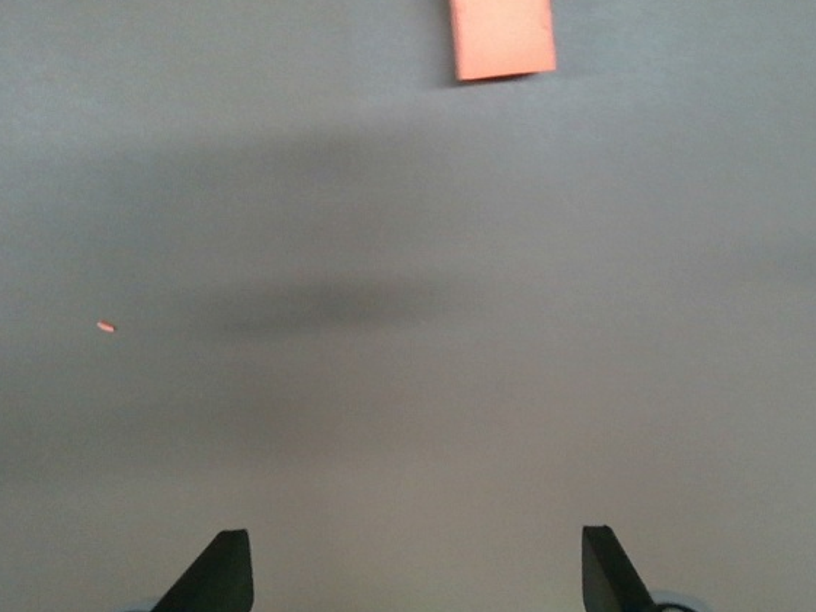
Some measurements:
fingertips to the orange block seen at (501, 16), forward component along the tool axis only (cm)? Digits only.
21.0
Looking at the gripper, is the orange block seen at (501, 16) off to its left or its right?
right
